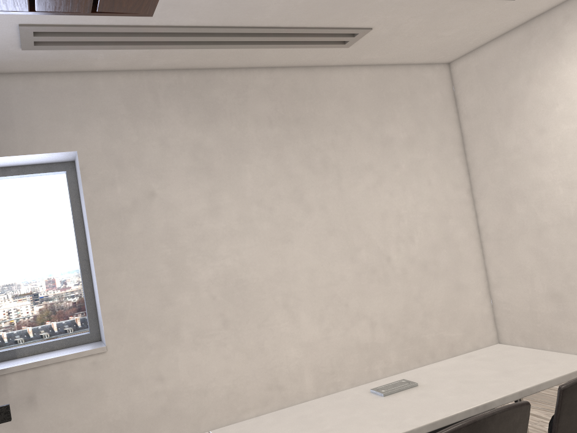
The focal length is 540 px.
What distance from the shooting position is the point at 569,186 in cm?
440

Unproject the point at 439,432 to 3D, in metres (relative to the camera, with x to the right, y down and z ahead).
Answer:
(0.38, 0.55, 1.38)

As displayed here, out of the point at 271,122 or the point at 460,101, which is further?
the point at 460,101

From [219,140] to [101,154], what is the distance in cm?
92

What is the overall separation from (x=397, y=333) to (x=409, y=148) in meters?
1.71

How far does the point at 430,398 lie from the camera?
81.8 inches

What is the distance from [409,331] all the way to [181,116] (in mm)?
2743

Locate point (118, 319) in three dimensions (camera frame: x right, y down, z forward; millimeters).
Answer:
(-1234, 743, 3920)

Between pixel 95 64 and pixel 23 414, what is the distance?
2.47 metres

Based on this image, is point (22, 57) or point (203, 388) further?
point (203, 388)

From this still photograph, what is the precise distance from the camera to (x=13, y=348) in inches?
158

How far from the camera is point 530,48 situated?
15.0ft

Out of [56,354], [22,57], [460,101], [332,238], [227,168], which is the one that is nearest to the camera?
[22,57]

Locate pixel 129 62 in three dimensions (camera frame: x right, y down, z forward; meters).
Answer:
(-1.17, -1.13, 3.98)

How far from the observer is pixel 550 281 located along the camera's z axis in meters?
4.69

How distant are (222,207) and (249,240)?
342 mm

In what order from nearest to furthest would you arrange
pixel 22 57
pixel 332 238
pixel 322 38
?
pixel 22 57 < pixel 322 38 < pixel 332 238

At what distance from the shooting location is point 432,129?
527 cm

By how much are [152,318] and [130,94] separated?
1692mm

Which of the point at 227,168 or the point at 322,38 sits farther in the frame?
the point at 227,168

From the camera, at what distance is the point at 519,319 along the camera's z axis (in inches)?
199

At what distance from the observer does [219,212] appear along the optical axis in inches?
170

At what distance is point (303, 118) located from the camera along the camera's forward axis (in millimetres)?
4703
